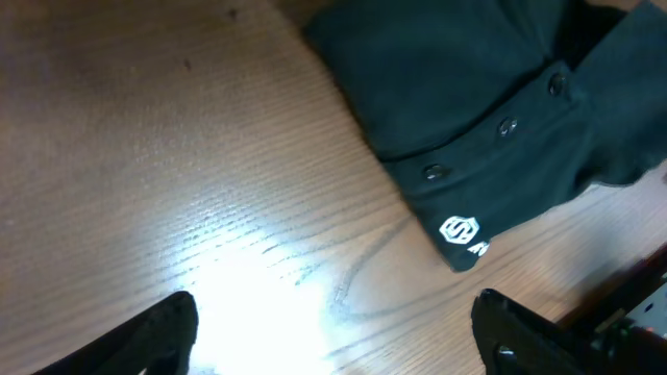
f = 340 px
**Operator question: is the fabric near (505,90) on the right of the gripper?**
Yes

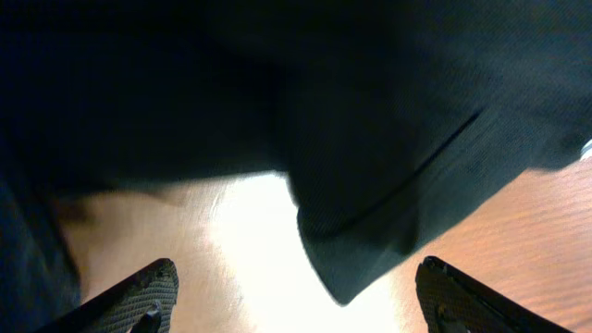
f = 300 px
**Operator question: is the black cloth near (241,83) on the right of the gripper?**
No

